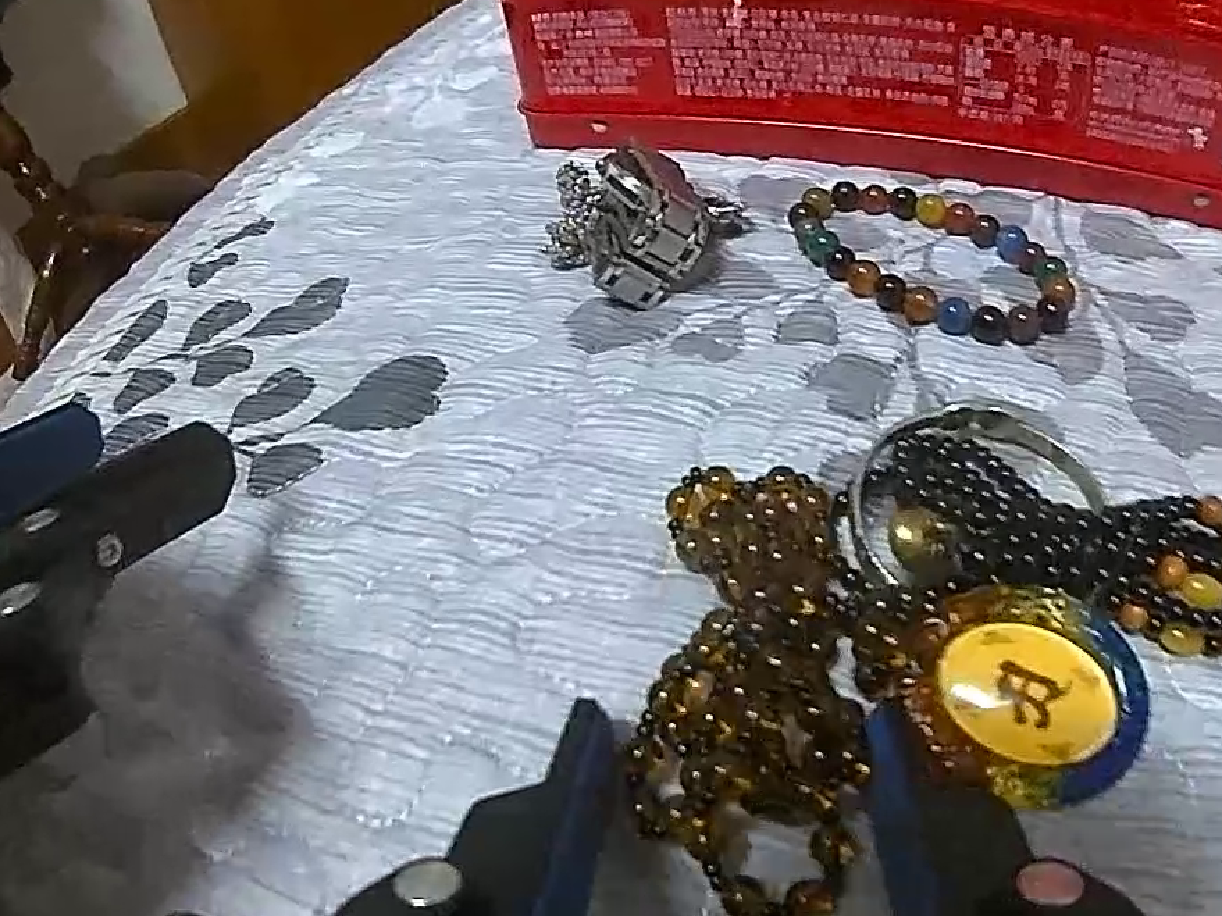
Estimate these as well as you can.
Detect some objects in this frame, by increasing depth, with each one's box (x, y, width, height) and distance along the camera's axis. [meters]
1. round yellow pendant: [936, 623, 185, 144], 0.117 m
2. silver bangle: [845, 406, 264, 178], 0.164 m
3. colorful bead bracelet: [788, 181, 288, 165], 0.182 m
4. silver bangle: [544, 145, 204, 164], 0.186 m

